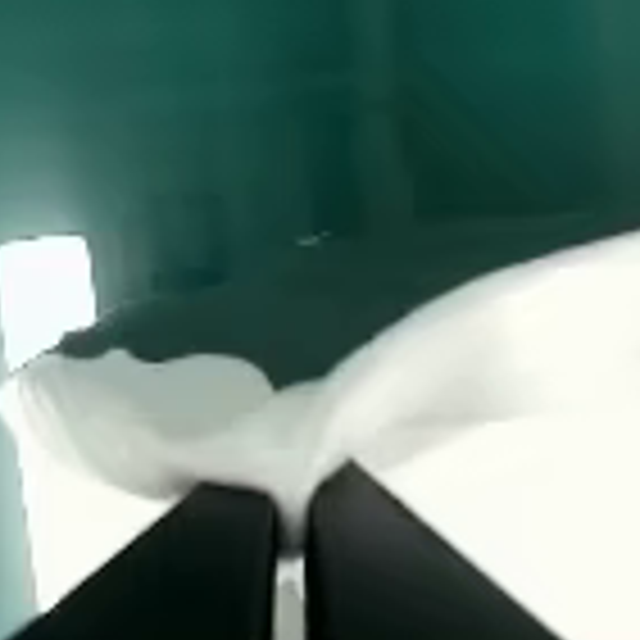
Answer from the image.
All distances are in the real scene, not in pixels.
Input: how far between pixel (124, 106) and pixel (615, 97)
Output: Best guess: 5.6 inches.
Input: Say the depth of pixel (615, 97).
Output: Pixel (615, 97) sits about 12.5 inches away.
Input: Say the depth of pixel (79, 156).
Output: It's about 11.7 inches away.
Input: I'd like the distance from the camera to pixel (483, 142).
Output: Its depth is about 12.3 inches.
